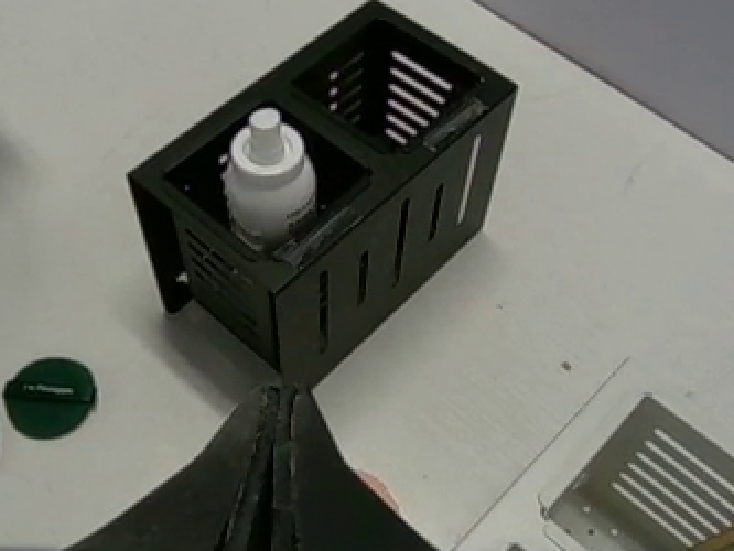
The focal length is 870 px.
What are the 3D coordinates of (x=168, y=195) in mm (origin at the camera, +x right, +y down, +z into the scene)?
(-99, -40, 427)

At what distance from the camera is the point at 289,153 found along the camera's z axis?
40.4cm

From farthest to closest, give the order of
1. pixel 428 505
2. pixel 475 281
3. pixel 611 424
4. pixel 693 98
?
pixel 693 98 > pixel 475 281 > pixel 428 505 > pixel 611 424

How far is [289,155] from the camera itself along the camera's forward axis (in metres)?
0.40

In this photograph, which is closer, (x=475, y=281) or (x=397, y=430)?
(x=397, y=430)

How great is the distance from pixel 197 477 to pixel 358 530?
0.081 ft

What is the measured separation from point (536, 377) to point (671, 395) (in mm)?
155

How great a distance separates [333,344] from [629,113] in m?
0.31

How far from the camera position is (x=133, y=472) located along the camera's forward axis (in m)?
0.48

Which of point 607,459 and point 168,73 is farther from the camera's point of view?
point 168,73

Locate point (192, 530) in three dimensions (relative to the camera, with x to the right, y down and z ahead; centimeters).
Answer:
(-1.7, 2.5, 8.3)

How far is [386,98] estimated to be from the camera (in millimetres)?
548

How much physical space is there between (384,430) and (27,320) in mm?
234

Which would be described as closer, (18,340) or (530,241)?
(18,340)

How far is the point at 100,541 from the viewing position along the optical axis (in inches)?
3.23

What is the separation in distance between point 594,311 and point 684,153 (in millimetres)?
160

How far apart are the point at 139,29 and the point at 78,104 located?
0.09m

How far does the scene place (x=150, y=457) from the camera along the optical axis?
482 mm

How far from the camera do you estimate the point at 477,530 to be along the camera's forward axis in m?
0.34

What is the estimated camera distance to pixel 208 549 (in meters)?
0.08

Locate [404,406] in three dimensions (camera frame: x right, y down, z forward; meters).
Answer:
(0.022, 0.077, 0.509)

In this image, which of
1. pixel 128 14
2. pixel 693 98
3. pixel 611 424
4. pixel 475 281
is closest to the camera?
pixel 611 424

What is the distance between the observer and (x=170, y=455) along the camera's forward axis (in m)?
0.48
